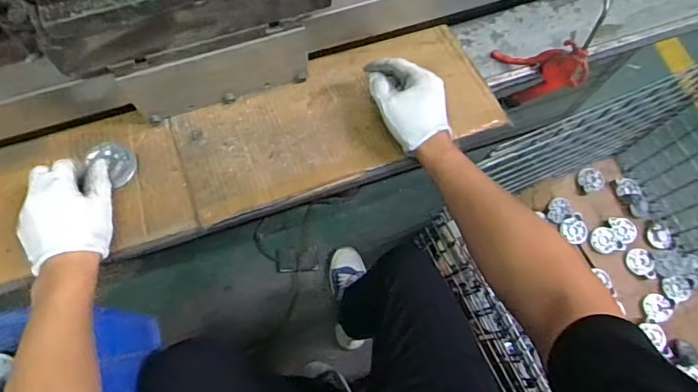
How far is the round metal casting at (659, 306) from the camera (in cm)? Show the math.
Endpoints: (641, 308), (673, 308)
True span ≈ 8.2 cm
Span in the image = 673 - 641 = 32 px
Focal length ≈ 490 px
Distance from the camera = focal length × true span / span in the image = 490 × 8.2 / 32 = 125.6 cm
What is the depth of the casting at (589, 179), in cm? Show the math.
Endpoints: (576, 181), (605, 181)
True span ≈ 7.9 cm
Span in the image = 605 - 576 = 29 px
Distance from the camera = focal length × true span / span in the image = 490 × 7.9 / 29 = 133.5 cm
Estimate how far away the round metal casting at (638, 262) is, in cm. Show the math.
Endpoints: (625, 264), (655, 264)
True span ≈ 7.9 cm
Span in the image = 655 - 625 = 30 px
Distance from the camera = focal length × true span / span in the image = 490 × 7.9 / 30 = 129.0 cm
